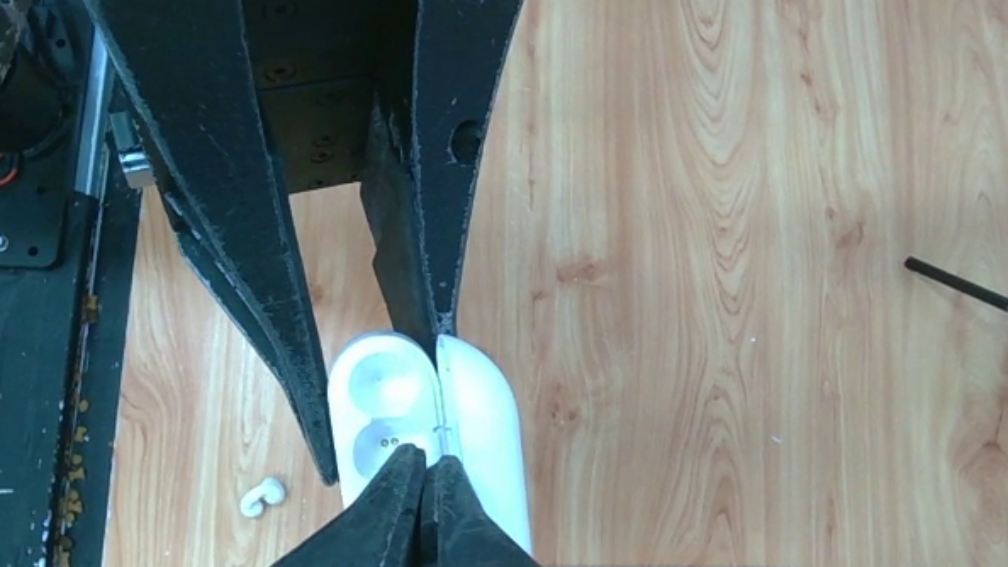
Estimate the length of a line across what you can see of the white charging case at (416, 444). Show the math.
True size ≈ 3.9 cm
Edge pixels: (337, 451), (520, 436)
Size in the image = √((520 - 337)² + (451 - 436)²) = 184 px
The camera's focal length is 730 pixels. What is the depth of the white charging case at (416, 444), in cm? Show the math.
Distance from the camera = focal length × true size / size in the image = 730 × 3.9 / 184 = 15.5 cm
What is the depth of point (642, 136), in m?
0.48
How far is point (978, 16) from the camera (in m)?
0.51
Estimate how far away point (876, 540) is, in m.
0.45
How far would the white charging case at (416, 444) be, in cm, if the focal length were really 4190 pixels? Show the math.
Distance from the camera = focal length × true size / size in the image = 4190 × 3.9 / 184 = 88.8 cm
